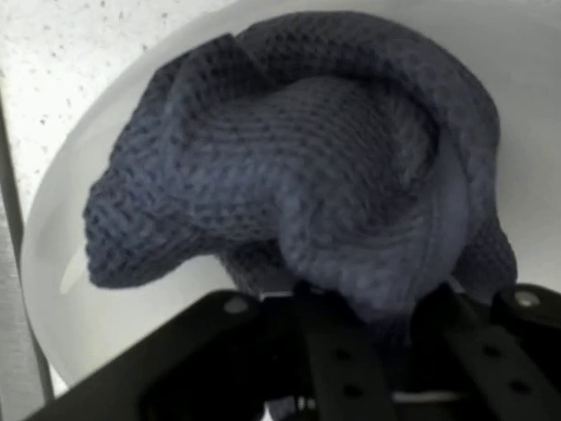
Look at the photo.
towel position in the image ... <315, 147>
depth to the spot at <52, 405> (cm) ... 9.2
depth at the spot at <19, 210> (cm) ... 26.9
